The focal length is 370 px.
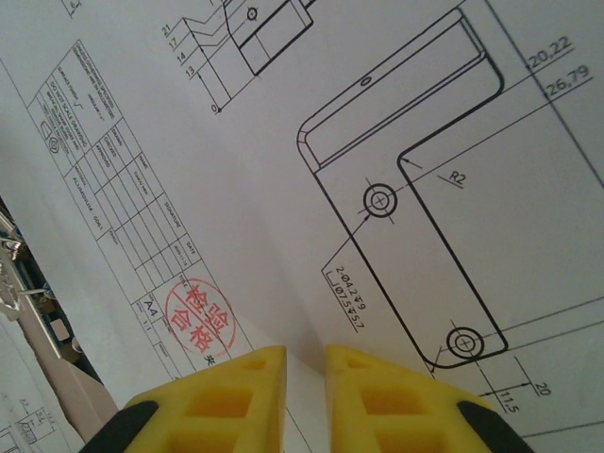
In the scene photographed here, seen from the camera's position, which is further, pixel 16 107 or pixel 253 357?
pixel 16 107

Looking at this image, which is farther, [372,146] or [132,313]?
[132,313]

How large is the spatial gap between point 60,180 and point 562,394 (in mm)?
155

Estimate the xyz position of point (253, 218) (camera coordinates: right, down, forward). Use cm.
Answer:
(-1.4, -0.1, 9.9)

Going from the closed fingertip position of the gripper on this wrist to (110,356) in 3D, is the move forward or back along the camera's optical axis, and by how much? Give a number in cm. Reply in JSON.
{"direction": "forward", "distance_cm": 4.5}

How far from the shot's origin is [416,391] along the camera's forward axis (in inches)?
2.68

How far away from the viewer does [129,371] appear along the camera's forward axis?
0.14 metres

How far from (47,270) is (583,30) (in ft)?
0.57

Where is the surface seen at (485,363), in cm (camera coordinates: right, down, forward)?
(3.9, 3.1, 8.0)

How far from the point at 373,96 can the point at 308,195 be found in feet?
0.09

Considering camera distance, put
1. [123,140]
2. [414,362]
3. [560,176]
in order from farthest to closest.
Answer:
[123,140] → [414,362] → [560,176]

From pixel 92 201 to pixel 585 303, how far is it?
0.14 m

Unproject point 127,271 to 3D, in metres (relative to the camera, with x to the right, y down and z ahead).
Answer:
(-0.060, 0.016, 0.125)

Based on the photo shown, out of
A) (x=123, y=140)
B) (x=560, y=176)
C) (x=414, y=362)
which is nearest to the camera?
(x=560, y=176)

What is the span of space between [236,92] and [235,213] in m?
0.03

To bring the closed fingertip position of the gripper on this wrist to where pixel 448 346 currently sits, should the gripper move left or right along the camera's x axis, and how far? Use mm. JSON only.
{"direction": "right", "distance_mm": 32}

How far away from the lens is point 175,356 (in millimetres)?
124

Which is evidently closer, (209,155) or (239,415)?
(239,415)

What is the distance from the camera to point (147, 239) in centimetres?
11.8

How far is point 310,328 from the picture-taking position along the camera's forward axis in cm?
9.7

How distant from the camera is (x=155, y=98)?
104mm

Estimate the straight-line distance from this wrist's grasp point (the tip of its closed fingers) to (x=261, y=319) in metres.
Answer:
0.02

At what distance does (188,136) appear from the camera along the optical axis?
0.10 metres

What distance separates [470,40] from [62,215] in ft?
0.45

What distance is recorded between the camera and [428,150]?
7.6 cm

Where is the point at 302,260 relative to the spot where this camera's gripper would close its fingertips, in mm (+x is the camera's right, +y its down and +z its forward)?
(-1, -26, 1)

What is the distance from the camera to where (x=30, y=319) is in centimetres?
16.2
